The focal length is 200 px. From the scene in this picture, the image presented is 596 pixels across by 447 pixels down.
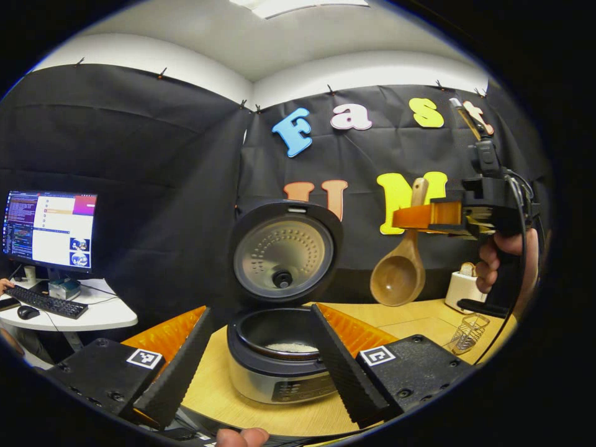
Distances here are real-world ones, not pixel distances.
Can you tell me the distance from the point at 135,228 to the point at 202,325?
821 millimetres

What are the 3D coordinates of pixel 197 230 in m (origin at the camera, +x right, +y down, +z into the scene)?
(-0.480, 0.036, 0.853)

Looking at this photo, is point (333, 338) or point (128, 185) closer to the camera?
point (333, 338)

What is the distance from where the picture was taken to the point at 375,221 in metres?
0.777

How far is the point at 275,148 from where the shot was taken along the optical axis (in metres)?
1.033

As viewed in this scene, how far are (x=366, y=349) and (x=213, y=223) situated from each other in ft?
3.167

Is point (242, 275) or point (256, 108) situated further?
point (256, 108)

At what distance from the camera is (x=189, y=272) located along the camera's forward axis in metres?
0.804

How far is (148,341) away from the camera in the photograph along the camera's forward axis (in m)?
0.065

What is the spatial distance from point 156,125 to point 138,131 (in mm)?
99

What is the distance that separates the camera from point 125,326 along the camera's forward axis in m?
0.291

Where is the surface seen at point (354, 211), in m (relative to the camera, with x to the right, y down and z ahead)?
(0.245, -0.058, 0.822)

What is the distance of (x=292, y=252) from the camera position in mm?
356

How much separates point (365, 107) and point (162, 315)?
155.4 centimetres

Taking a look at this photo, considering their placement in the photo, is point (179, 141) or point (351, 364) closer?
point (351, 364)

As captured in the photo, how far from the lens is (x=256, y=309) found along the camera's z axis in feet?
1.157

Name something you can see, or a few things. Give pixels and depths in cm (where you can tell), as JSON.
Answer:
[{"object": "little white rice", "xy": [291, 347], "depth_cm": 34.1}, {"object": "desk", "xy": [413, 313], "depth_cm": 58.0}, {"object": "wooden spoon", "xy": [400, 273]}, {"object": "wire chopstick holder", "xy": [467, 333]}]

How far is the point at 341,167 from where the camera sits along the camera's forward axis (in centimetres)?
87.0
